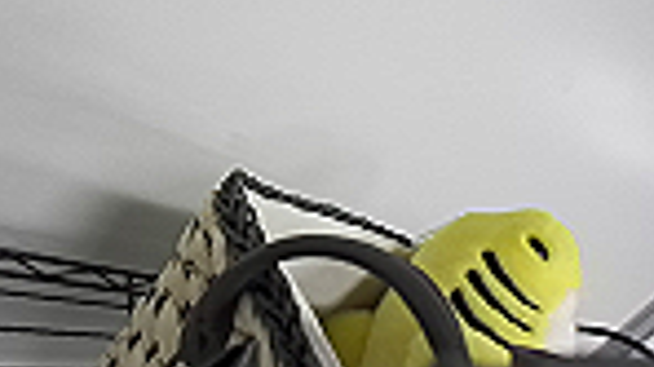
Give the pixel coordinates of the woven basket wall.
(x=174, y=302)
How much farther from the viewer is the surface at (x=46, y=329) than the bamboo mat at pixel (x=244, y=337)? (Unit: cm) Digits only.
Not in the image.
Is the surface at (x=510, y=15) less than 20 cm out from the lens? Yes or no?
No.
